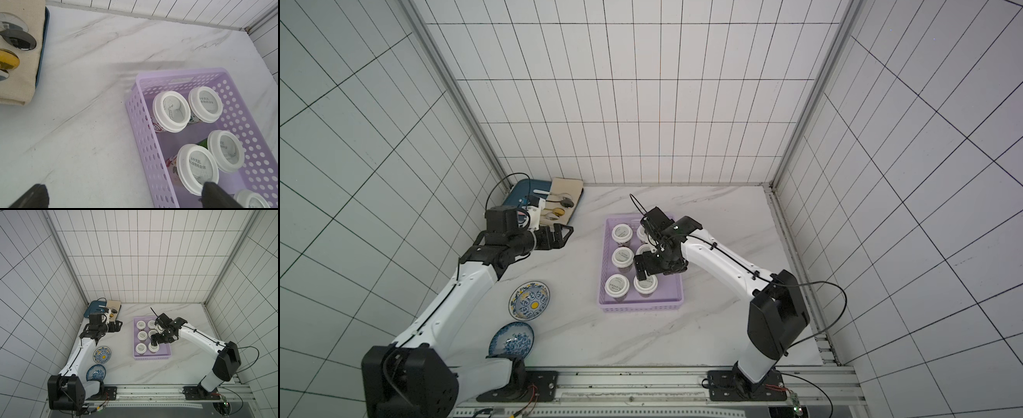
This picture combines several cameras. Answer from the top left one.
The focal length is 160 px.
If the gripper were to line up with the basket near (146, 152), would it shift left or right? Return JSON. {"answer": "right"}
distance camera the basket near (146, 152)
Report lengths in centimeters. Return JSON. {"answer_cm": 28.8}
